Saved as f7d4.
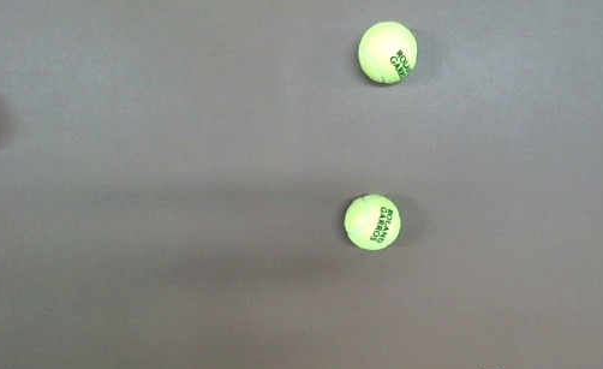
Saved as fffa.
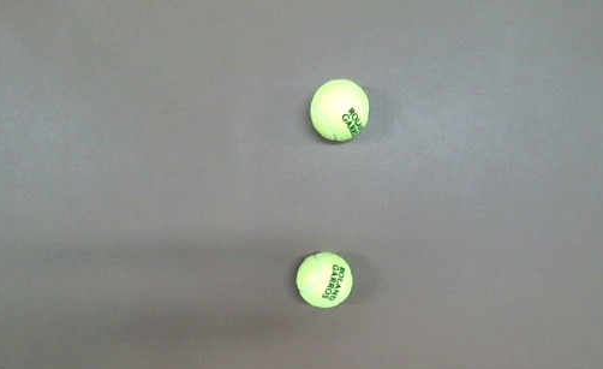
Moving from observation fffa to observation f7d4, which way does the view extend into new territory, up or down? Down
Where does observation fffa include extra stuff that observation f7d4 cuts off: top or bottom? Top
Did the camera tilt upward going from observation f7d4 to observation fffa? Yes
